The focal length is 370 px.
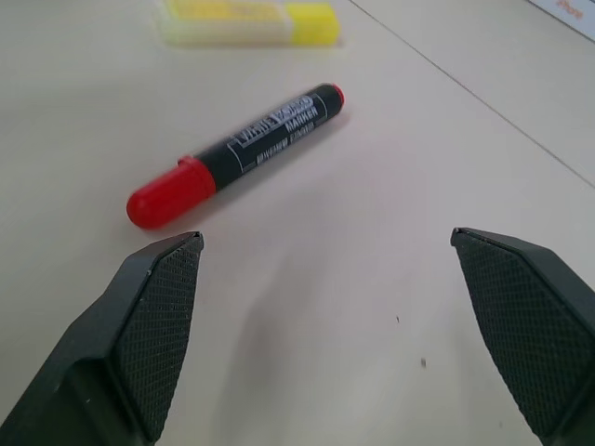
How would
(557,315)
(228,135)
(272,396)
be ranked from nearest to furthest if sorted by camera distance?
(557,315)
(272,396)
(228,135)

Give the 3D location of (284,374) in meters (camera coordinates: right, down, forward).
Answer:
(-0.003, 0.050, 0.121)

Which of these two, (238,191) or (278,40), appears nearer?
(238,191)

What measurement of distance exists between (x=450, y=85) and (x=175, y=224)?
0.694ft

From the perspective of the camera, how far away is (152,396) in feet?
0.218

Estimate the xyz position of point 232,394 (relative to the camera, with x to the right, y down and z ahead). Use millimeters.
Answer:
(-19, 53, 113)

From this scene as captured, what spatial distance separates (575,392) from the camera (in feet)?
0.199

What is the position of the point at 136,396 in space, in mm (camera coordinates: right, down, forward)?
(-26, 29, 61)

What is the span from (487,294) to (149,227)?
11.2 centimetres

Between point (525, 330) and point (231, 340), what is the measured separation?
85 mm

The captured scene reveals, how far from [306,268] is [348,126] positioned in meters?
0.088

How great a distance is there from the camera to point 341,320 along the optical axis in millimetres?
136

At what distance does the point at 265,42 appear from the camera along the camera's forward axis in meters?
0.220

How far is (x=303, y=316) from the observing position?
0.134 meters

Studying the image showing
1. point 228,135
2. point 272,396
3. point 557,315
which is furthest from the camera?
point 228,135

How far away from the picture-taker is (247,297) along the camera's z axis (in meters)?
0.132

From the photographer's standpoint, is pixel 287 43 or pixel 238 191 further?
pixel 287 43

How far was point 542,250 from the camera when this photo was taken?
0.076 m

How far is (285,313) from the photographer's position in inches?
5.23

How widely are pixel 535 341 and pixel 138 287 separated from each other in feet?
0.243

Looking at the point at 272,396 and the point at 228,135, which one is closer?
the point at 272,396

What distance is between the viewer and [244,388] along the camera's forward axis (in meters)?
0.115

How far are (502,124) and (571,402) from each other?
0.732 ft
